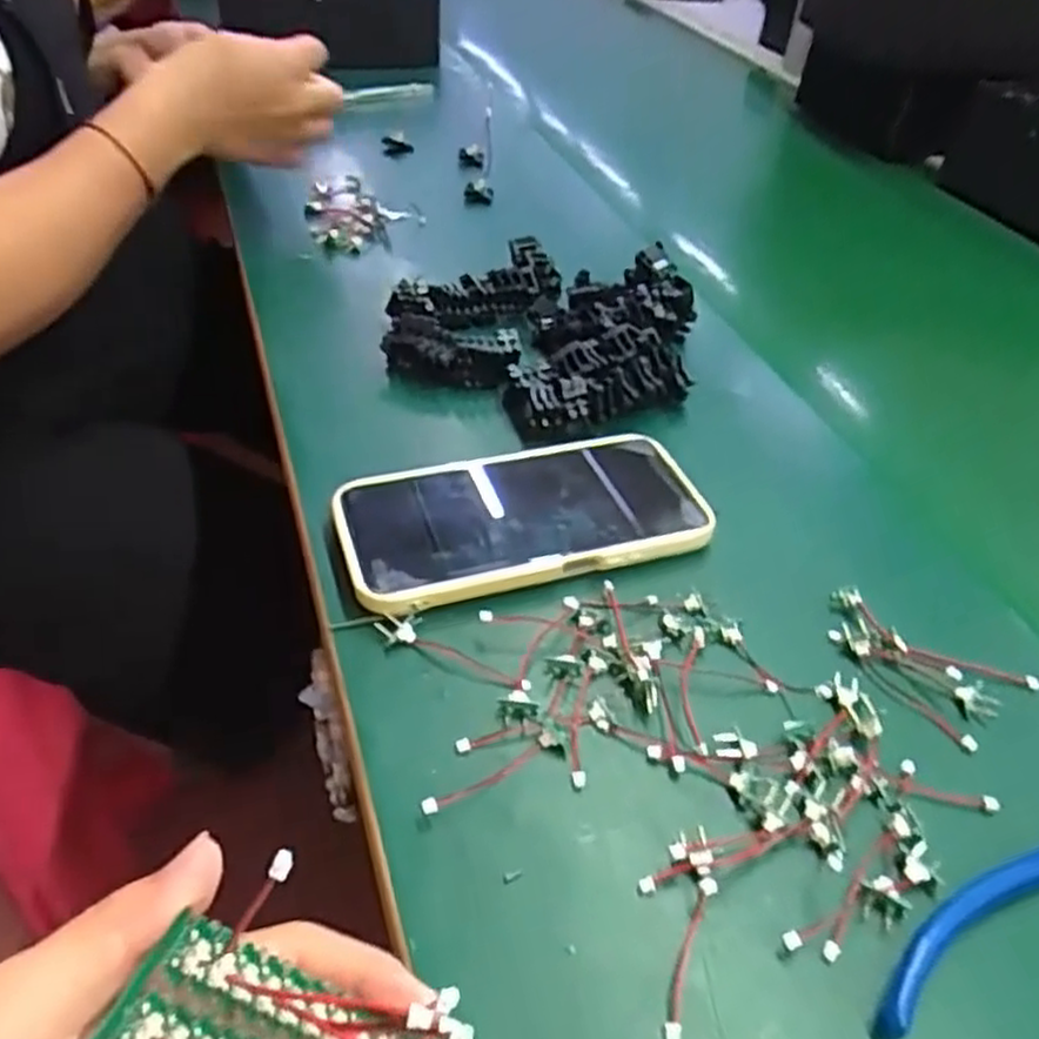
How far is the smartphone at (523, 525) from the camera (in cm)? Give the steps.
Edge pixels: (342, 556), (690, 479)
Real span parallel to the image plane ≈ 16.7 cm
Span in pixels = √((690 − 342)² + (556 − 479)²) = 356 px
Focal length ≈ 870 px
Distance = focal length × real span / span in pixels = 870 × 16.7 / 356 = 40.8 cm
